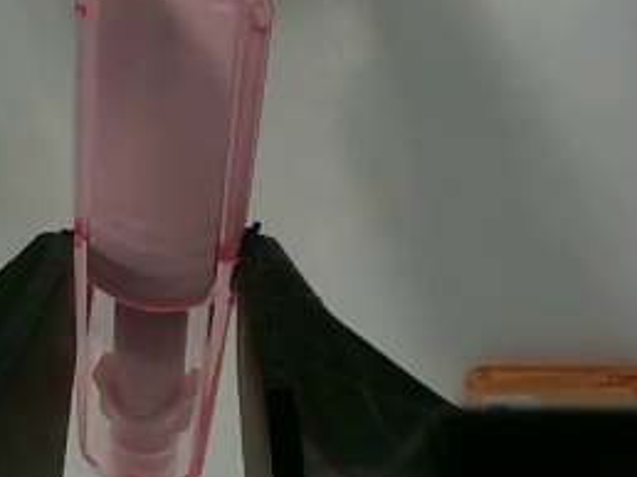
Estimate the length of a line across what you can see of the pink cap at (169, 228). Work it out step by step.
Actual size ≈ 2.4 cm
Endpoints: (77, 227), (243, 229)
Size in pixels = sqrt((243 - 77)^2 + (229 - 227)^2) = 166 px
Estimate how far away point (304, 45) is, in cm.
29.4
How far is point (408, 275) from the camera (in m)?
0.295
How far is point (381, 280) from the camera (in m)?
0.298
